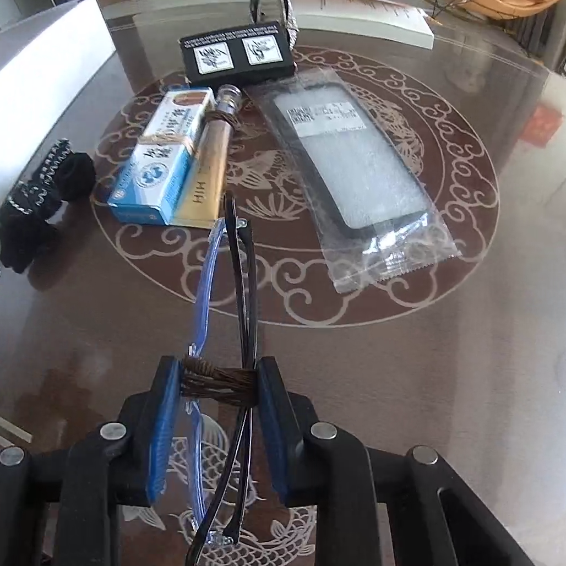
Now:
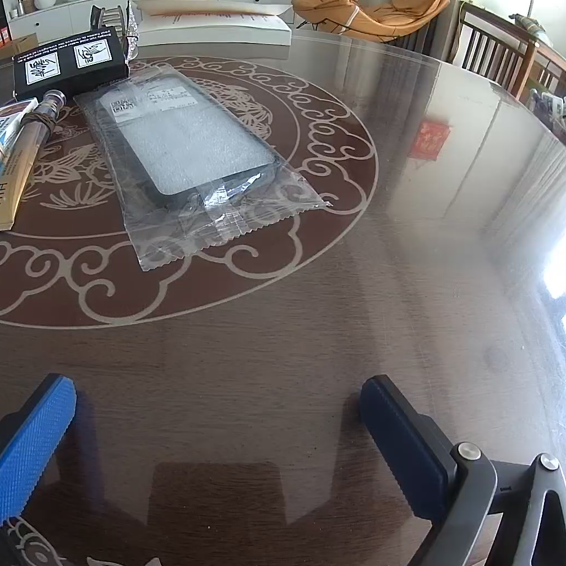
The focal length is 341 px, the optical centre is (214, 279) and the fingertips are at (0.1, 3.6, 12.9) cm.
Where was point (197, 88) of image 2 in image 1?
[360, 103]
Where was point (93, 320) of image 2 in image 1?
[296, 320]
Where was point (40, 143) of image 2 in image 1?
[227, 143]
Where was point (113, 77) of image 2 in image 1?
[280, 74]
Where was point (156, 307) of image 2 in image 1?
[340, 317]
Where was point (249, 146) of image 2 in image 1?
[410, 188]
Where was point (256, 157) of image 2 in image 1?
[415, 201]
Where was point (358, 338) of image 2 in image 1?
[459, 359]
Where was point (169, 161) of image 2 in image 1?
[350, 192]
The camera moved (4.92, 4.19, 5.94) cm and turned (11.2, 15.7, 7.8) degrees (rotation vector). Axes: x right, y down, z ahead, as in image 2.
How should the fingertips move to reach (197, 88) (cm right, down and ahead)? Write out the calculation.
In image 1: (360, 103)
Lens distortion: too large to triangulate
Estimated depth ≈ 22.9 cm
Right of the camera ≈ -1.2 cm
Down from the camera ≈ -14.5 cm
From the fingertips = (right, down, depth) - fingertips = (-1.2, -14.5, 22.9) - (0.1, 3.6, 12.9) = (-1.3, -18.1, 10.0) cm
Between the fingers? no
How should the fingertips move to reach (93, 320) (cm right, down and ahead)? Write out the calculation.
In image 1: (296, 320)
Lens distortion: too large to triangulate
Estimated depth ≈ 13.2 cm
Right of the camera ≈ -4.9 cm
Down from the camera ≈ 1.7 cm
From the fingertips = (right, down, depth) - fingertips = (-4.9, 1.7, 13.2) - (0.1, 3.6, 12.9) = (-5.0, -1.9, 0.3) cm
Between the fingers? no
